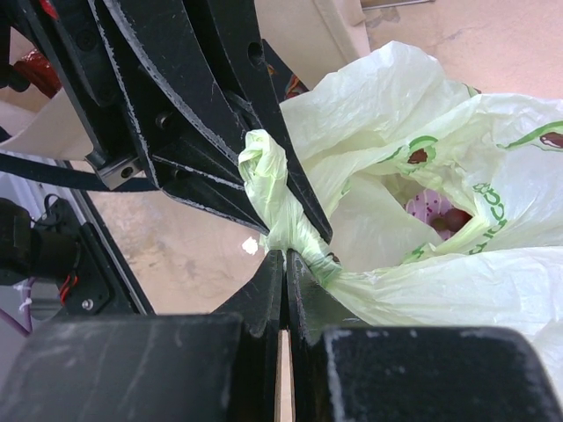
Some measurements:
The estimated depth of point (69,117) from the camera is 23.9 cm.
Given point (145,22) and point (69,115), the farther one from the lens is point (69,115).
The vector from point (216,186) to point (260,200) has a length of 3.6 cm.
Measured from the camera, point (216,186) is 15.7 cm away.
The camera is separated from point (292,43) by 27.8 cm.
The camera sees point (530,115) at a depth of 19.2 cm.
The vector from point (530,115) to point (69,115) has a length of 29.2 cm.
